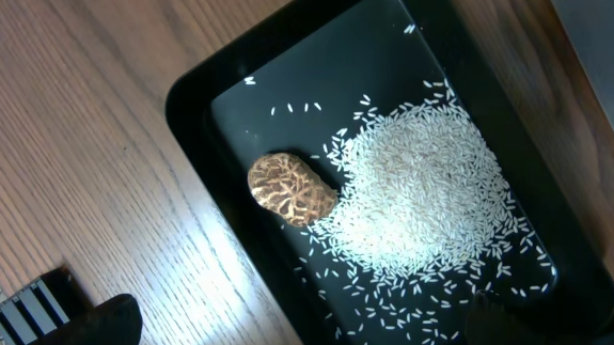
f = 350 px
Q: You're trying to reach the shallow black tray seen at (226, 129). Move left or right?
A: left
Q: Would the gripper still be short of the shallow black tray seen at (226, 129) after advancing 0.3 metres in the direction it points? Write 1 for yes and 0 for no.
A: 0
